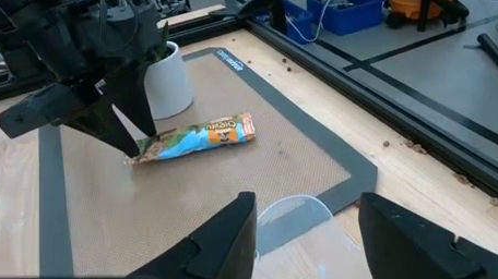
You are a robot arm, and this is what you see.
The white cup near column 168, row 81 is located 35.7 centimetres from the end effector's fingertips.
